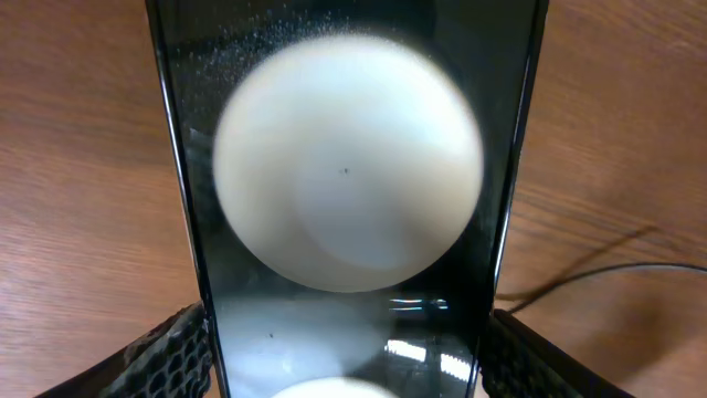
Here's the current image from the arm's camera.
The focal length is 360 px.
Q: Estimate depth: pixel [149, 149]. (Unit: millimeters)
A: Depth: 212 mm.
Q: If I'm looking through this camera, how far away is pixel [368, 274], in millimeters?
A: Pixel [368, 274] sits about 85 mm away.
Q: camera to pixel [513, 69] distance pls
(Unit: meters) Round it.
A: That's 0.07 m.
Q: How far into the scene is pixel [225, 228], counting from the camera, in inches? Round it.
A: Looks like 3 in.
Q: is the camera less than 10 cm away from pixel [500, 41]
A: Yes
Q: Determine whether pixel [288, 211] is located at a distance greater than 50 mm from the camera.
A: Yes
